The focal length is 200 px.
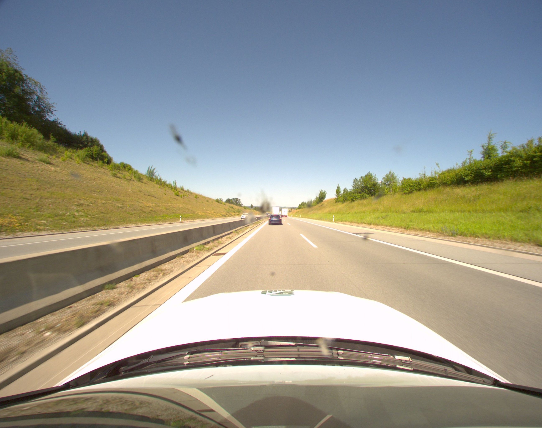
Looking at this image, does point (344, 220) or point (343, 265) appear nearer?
point (343, 265)

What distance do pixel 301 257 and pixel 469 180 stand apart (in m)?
22.5

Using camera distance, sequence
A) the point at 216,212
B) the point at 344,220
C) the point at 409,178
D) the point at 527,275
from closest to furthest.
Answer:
the point at 527,275 → the point at 344,220 → the point at 409,178 → the point at 216,212

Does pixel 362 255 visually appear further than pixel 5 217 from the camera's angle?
No

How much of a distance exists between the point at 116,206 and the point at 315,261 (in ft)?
106

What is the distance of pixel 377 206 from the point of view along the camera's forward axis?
28573mm

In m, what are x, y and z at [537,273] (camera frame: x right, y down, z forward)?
(6.34, 1.45, 4.89)

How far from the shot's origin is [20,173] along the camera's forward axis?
2349 centimetres

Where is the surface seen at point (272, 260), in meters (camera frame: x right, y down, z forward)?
(-0.06, 1.53, 6.65)

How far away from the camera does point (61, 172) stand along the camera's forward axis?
31.1 m

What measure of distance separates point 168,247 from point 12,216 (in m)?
18.6

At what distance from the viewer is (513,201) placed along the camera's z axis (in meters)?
11.9

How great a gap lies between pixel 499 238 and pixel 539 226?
4.65 feet

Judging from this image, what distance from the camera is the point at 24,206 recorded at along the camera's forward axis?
1751cm

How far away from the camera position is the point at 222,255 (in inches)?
295

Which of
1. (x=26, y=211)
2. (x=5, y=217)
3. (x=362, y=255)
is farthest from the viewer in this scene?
(x=26, y=211)

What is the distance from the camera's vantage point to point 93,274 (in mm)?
3946

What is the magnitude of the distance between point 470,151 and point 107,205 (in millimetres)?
42793

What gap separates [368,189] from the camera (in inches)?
1755

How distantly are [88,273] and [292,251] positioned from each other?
601cm

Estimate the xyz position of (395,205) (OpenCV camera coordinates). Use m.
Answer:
(14.88, -0.89, 24.97)

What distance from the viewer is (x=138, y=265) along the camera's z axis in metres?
5.07

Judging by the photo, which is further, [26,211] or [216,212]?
[216,212]
